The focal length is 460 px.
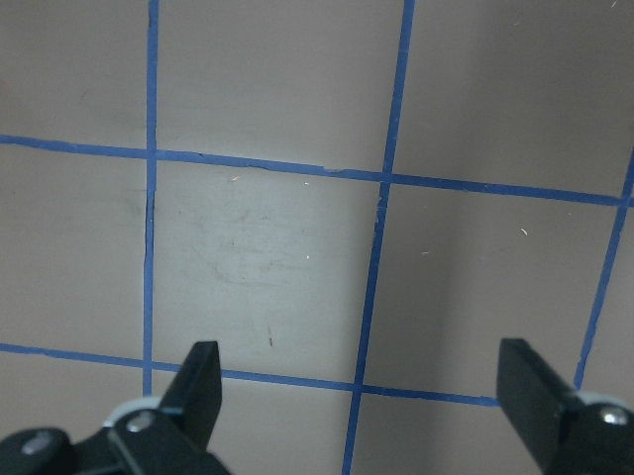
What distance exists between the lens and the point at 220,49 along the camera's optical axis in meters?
0.447

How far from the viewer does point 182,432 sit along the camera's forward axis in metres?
0.107

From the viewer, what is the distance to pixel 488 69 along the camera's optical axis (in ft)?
1.450

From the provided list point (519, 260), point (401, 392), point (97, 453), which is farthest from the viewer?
point (401, 392)

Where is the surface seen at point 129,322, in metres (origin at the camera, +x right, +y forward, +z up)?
(-0.218, 0.516, -0.096)

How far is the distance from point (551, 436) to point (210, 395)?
89 mm

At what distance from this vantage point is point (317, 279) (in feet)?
1.628

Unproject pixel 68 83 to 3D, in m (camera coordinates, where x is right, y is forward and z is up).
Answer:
(-0.255, 0.459, 0.152)

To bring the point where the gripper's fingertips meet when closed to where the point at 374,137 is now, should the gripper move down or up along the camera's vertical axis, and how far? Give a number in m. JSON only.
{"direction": "up", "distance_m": 0.137}

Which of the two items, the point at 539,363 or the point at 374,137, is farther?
the point at 374,137

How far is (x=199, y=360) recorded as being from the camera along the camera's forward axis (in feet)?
0.419

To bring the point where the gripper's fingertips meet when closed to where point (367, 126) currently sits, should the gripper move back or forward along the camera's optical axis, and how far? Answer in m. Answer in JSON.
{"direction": "forward", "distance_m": 0.299}

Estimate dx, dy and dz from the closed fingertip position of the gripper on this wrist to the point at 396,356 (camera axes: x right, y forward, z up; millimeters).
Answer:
(68, 354, -95)

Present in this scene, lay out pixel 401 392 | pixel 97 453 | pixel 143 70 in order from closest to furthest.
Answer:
1. pixel 97 453
2. pixel 143 70
3. pixel 401 392

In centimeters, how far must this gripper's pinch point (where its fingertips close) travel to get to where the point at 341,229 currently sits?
32.7

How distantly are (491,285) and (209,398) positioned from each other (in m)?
0.416

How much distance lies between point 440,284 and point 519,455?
23.2 centimetres

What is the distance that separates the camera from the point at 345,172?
469 millimetres

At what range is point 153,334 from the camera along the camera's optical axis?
0.518m

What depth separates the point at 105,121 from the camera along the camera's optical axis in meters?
0.466

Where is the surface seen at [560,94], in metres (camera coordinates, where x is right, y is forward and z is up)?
(0.226, 0.444, 0.136)

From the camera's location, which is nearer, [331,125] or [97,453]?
[97,453]

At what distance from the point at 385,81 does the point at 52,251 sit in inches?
15.53

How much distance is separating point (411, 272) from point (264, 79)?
246mm

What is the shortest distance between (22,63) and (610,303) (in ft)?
2.134

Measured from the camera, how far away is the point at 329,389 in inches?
20.69
